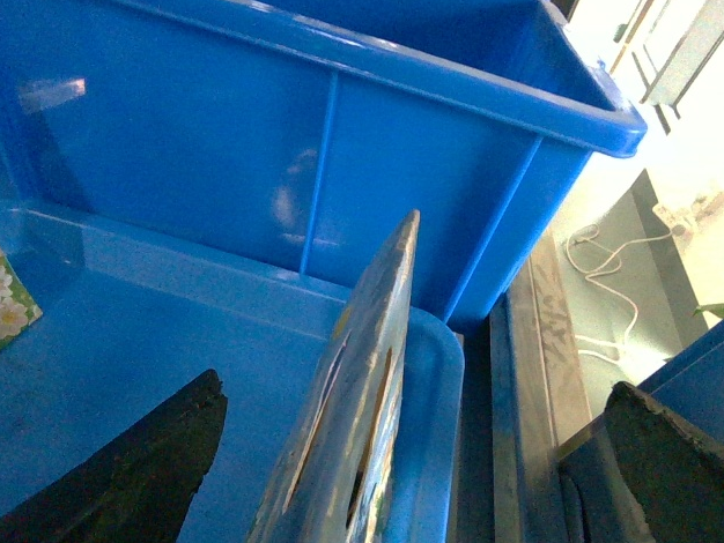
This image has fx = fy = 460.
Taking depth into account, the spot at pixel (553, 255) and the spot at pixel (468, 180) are 18.0 centimeters apart.
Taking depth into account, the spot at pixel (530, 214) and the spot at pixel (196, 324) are 20.8 centimeters apart.
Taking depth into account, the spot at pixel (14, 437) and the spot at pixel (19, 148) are 17.3 centimeters apart.
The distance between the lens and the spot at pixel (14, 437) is 22.6 centimeters.
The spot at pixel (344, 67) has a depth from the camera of 20.6 centimeters.
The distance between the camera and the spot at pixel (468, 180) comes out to 23.6 centimeters.
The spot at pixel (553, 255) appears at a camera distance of 37.9 centimeters.
